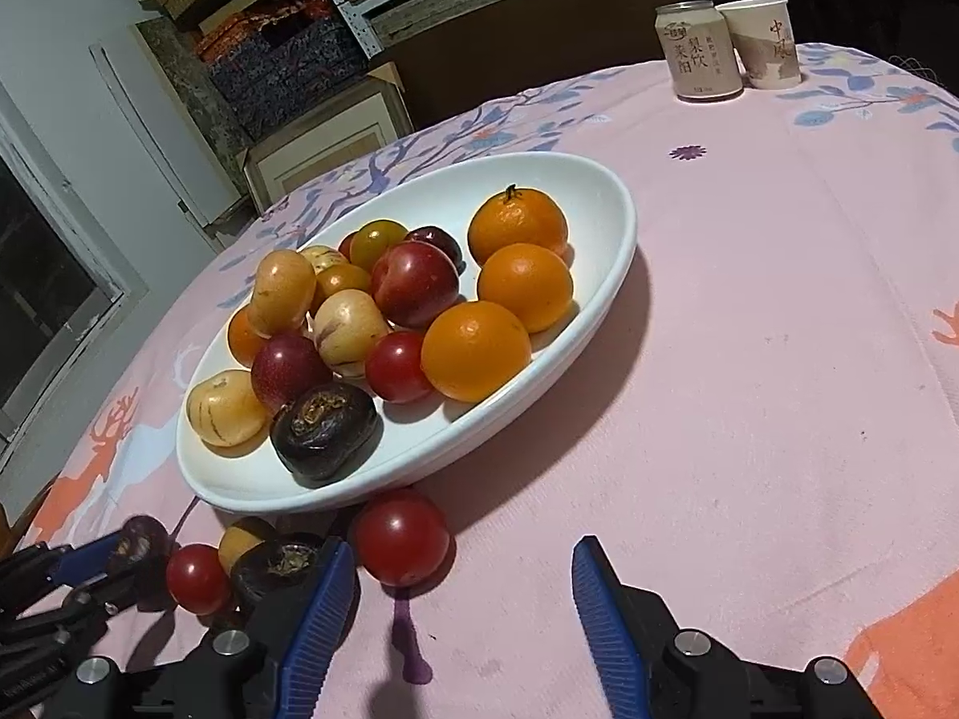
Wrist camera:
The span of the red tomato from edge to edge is 31 mm.
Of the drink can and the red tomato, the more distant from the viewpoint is the drink can.
